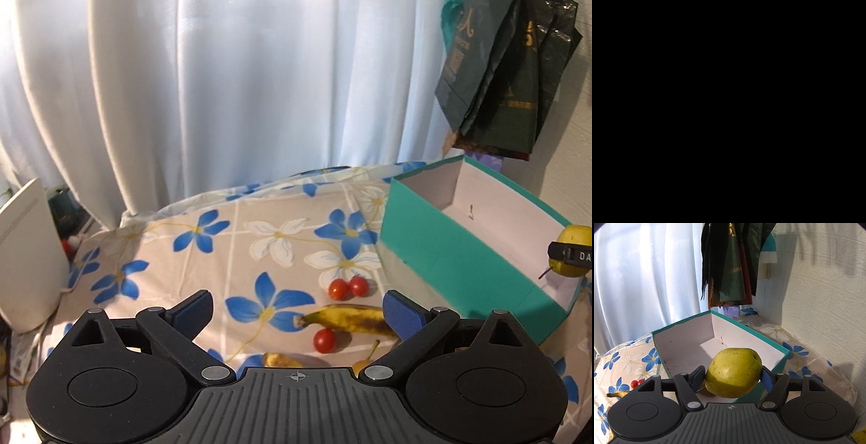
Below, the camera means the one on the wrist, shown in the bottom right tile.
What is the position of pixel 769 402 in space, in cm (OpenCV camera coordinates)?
(2.0, 3.4, 5.8)

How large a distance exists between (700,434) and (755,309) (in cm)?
64.0

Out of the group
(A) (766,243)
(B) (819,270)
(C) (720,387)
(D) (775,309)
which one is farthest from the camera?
(D) (775,309)

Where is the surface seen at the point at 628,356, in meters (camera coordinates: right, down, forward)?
(-0.410, 0.074, 0.381)

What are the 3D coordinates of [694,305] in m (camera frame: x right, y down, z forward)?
(-0.179, -0.153, 0.577)

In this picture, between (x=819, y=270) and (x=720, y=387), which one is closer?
(x=720, y=387)

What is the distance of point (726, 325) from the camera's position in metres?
0.376

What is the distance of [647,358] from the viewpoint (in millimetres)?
369

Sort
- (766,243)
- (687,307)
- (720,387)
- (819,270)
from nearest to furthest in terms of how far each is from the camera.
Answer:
(720,387) < (819,270) < (766,243) < (687,307)

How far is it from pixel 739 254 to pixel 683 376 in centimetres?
30.6

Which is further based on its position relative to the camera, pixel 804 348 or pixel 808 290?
pixel 804 348

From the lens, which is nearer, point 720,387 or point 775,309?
point 720,387

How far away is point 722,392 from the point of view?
0.358 feet

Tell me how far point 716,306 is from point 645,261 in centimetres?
37.5

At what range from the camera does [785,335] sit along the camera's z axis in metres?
0.451

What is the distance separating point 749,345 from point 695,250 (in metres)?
0.447

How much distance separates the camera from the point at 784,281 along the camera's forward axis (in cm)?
40.6

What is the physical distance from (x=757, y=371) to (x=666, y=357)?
34.6cm

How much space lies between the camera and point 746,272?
0.310 metres

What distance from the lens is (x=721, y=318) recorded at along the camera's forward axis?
383mm

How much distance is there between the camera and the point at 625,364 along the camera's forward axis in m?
0.341

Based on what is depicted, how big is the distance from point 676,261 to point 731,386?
53.8cm

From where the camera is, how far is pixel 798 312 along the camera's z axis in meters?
0.399
